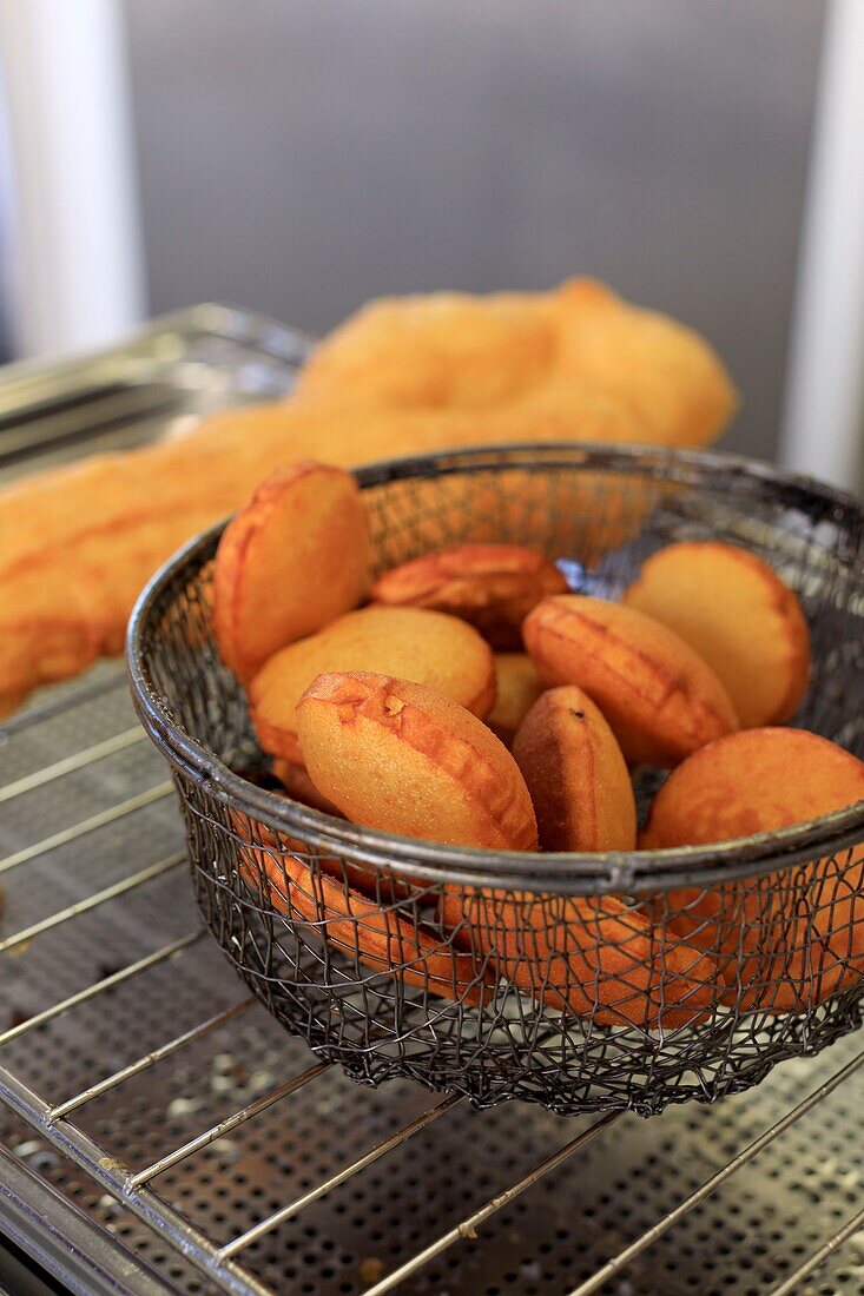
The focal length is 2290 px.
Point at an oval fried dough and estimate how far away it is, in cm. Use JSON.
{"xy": [411, 762], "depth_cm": 59.3}
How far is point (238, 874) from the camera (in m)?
0.625
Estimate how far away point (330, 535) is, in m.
0.727
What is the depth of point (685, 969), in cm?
59.6
